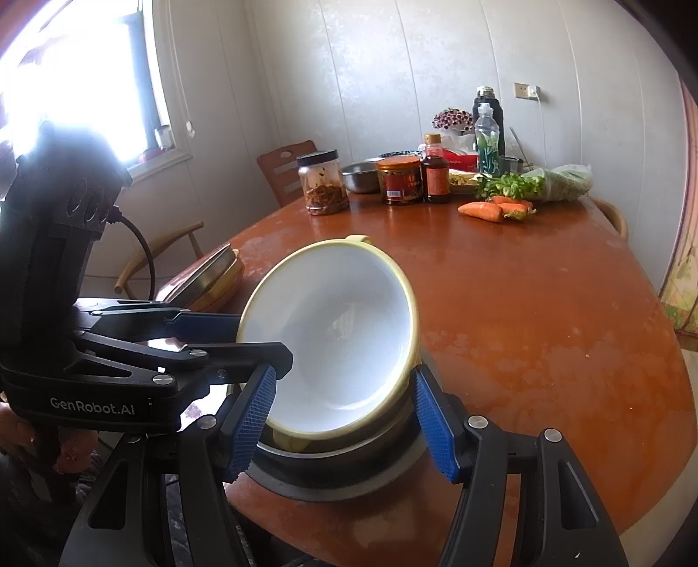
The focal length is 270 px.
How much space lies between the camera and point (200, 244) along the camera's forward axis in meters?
1.170

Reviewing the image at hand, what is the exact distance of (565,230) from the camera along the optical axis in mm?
366

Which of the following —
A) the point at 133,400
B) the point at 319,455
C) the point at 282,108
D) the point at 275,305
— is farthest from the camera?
the point at 282,108

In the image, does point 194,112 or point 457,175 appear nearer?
point 457,175

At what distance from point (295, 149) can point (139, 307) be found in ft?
4.658

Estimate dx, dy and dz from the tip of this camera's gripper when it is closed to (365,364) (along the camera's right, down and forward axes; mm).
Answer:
(11, 2, 22)

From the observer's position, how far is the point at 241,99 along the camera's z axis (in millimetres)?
1117

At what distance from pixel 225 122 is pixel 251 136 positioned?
0.663 feet

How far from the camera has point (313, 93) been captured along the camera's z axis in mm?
1161

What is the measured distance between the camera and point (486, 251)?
0.350 m

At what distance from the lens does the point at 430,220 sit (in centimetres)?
46.2

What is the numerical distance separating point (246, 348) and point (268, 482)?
79mm

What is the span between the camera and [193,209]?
1.090m

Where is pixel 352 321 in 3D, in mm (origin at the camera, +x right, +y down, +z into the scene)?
(5, 14, 166)

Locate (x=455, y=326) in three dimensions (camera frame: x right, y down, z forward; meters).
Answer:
(0.110, 0.028, 0.250)

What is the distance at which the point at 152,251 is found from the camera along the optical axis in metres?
0.873

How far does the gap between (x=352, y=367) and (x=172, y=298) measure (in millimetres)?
247

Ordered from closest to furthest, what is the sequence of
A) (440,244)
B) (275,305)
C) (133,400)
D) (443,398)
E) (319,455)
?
(133,400)
(443,398)
(319,455)
(275,305)
(440,244)

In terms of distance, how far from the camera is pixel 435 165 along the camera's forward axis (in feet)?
1.589

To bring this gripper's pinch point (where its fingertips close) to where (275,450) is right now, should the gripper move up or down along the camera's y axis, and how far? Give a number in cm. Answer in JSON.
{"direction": "down", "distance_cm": 4.0}

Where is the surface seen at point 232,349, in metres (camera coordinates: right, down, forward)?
(-0.049, 0.022, 0.109)

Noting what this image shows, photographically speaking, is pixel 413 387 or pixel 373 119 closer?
pixel 413 387

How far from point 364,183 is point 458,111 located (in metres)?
0.689

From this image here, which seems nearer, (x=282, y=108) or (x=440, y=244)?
(x=440, y=244)

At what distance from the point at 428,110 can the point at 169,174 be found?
4.008 feet

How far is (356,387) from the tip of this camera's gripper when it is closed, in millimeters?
22

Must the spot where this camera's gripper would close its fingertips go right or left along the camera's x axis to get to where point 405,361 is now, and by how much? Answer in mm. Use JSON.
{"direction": "right", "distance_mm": 25}
